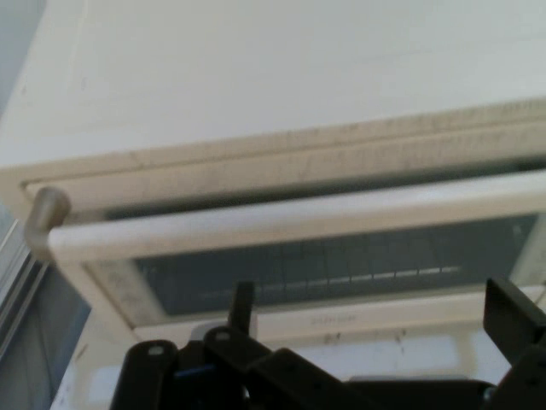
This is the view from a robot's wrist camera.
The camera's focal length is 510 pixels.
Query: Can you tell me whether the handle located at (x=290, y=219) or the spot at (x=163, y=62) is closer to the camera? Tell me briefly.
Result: That's the handle located at (x=290, y=219).
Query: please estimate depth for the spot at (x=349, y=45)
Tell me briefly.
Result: About 14.3 in.
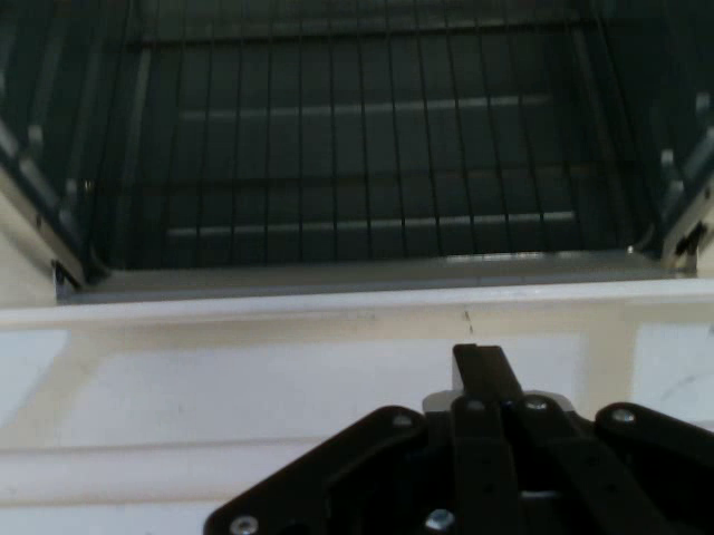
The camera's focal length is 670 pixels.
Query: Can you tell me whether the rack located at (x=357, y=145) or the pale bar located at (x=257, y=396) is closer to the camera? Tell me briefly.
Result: That's the pale bar.
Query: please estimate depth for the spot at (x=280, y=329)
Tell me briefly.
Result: About 18.7 in.
